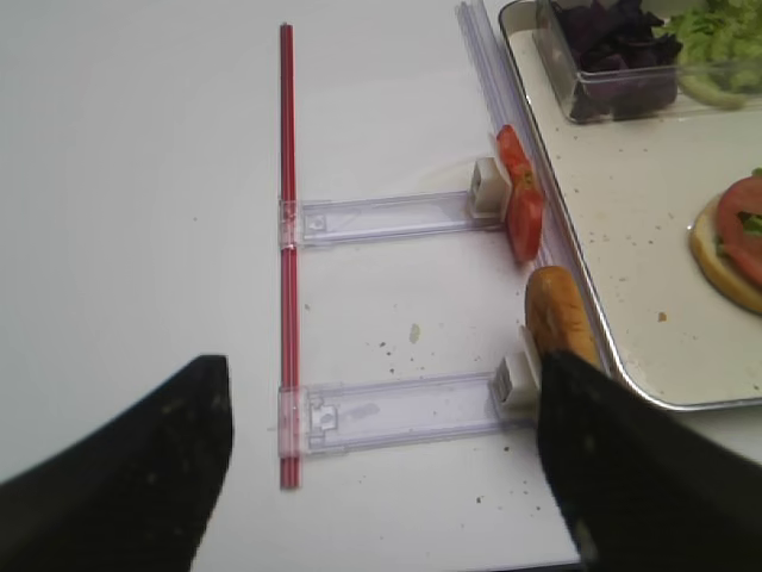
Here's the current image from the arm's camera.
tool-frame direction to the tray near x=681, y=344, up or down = down
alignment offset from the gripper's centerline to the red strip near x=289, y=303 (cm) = left by 5.8 / down by 9.2
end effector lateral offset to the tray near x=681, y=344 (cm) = right by 17.9
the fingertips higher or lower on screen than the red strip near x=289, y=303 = lower
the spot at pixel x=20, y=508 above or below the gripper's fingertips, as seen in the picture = below
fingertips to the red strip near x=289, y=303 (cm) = 25.8
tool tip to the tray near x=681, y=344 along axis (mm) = 202
